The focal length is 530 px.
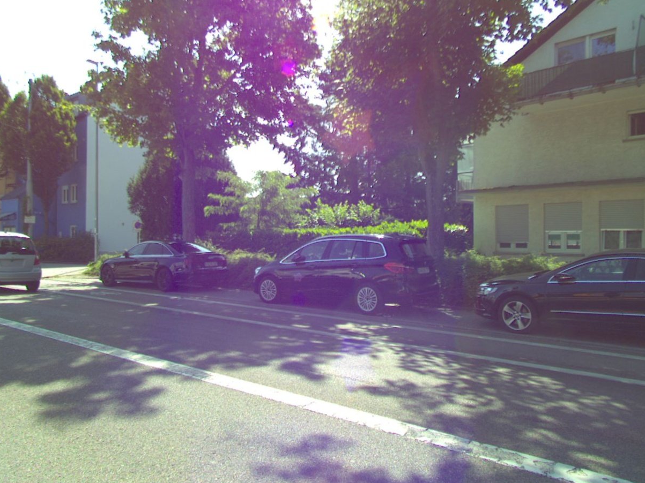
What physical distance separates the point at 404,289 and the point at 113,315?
5.65 meters

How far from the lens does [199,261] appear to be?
14873 mm

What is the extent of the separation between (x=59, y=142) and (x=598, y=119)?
2740 centimetres

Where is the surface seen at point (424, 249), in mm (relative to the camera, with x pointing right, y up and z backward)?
(2135, -149, -11491)

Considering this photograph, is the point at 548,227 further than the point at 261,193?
No

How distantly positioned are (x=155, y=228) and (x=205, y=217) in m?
2.68

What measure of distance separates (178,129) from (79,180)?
1819cm

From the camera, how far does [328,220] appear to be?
24623 millimetres

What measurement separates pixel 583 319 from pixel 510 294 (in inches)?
44.5

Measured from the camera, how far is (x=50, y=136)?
98.8 ft

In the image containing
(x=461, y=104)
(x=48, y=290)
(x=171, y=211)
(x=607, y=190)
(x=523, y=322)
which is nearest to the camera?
(x=523, y=322)

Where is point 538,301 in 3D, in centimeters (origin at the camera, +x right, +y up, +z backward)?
(347, -93, -891)

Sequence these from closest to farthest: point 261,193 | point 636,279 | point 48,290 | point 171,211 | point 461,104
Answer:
1. point 636,279
2. point 461,104
3. point 48,290
4. point 261,193
5. point 171,211

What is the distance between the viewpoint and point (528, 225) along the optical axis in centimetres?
1960

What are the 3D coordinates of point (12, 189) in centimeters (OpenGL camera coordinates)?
(-2398, 387, -3987)

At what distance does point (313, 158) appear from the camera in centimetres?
3868

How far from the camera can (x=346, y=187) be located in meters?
37.1

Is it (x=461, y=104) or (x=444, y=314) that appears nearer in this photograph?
(x=444, y=314)

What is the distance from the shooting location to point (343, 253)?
38.7 ft

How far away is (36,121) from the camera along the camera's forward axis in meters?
30.0

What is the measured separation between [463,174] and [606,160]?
5.76 meters

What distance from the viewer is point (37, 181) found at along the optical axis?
31.8 meters
